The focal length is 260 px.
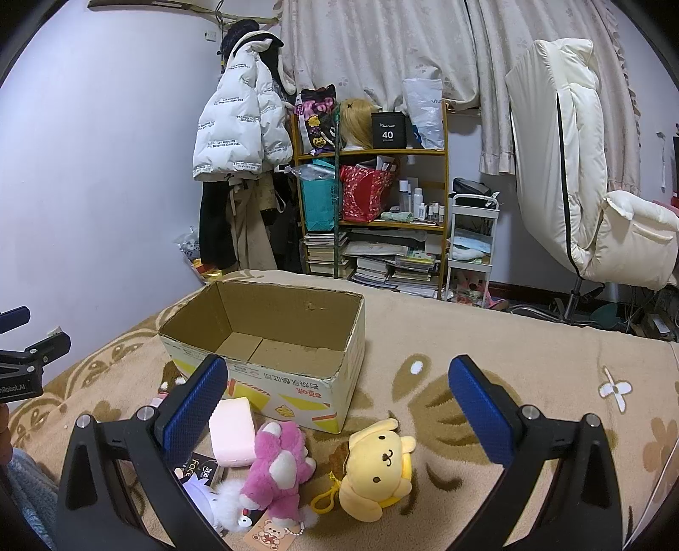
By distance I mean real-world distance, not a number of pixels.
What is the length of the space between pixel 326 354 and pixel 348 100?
113.2 centimetres

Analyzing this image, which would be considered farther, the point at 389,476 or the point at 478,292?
the point at 478,292

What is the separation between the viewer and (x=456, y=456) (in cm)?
22.1

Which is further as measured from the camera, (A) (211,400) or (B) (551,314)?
(B) (551,314)

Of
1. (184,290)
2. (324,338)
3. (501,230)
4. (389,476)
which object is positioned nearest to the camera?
(389,476)

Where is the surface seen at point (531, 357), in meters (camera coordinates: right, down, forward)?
(0.318, 0.126, 0.332)

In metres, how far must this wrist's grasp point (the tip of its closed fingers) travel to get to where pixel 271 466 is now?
0.160

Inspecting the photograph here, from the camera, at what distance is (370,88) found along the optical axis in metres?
1.032

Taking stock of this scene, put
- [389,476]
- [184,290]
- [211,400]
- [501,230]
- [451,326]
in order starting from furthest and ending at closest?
[184,290]
[501,230]
[451,326]
[389,476]
[211,400]

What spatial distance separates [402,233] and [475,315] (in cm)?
75.2

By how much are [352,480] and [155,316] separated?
0.591 m

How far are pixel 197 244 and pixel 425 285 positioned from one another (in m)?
1.144

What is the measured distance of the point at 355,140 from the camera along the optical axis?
1052 millimetres

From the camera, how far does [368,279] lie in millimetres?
1252

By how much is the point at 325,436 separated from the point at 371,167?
1.042 m

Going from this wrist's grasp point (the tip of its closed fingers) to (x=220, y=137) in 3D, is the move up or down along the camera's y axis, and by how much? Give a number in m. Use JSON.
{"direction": "up", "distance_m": 0.604}

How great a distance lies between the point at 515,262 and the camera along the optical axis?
115.0 cm

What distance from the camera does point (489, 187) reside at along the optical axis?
106.5 cm

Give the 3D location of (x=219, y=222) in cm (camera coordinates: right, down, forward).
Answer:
(-56.2, -27.9, 112.5)

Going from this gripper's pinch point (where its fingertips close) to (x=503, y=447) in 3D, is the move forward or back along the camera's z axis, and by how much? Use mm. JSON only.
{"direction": "back", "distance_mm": 74}

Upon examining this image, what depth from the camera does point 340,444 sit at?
238 millimetres

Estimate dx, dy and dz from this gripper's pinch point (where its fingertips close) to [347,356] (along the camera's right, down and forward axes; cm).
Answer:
(0.8, 3.9, 12.8)

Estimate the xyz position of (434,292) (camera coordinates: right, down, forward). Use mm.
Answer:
(443, 52, 1150)

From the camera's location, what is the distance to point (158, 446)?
2.00 inches

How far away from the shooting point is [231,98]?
0.824m

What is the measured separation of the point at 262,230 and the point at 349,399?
1.104 metres

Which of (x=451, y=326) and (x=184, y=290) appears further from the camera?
(x=184, y=290)
